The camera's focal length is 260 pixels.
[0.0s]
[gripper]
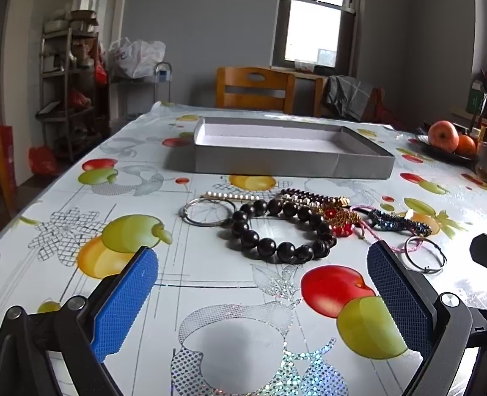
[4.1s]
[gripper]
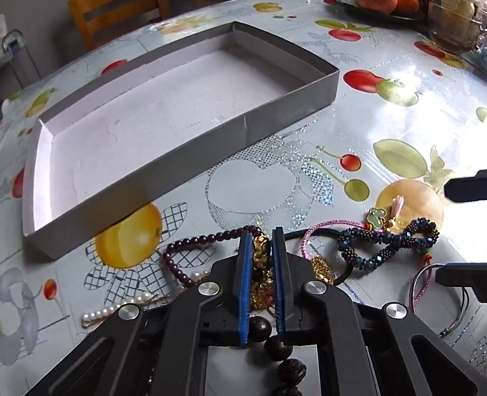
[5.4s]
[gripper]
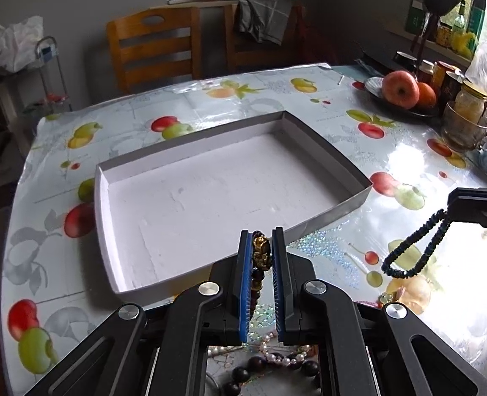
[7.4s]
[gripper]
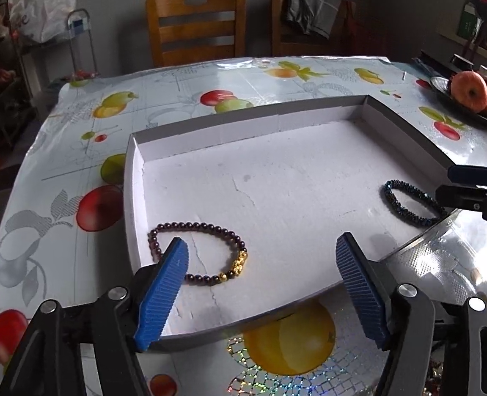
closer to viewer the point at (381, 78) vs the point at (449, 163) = the point at (449, 163)
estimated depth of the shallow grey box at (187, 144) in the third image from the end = 17 centimeters
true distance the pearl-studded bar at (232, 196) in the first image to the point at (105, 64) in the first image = 304 centimeters
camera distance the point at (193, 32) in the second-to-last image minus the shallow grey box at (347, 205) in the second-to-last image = 70 centimeters
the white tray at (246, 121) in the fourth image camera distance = 26 centimeters
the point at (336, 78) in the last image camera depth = 43 centimeters
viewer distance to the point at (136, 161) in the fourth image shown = 23 centimeters
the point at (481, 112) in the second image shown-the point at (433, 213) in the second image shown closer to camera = the point at (433, 213) in the second image shown
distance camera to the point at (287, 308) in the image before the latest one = 8 centimeters
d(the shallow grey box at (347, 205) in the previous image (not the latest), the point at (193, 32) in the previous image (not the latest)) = 107 centimeters
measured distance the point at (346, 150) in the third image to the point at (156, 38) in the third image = 106 centimeters
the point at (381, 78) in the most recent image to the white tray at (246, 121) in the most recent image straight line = 39 centimeters
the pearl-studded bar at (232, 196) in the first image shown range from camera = 27 centimeters
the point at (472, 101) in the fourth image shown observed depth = 33 centimeters
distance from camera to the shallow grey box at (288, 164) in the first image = 33 centimeters
